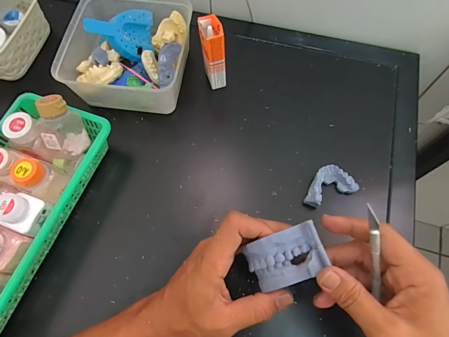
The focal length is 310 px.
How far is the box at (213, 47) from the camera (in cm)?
42.6
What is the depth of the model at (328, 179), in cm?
39.2
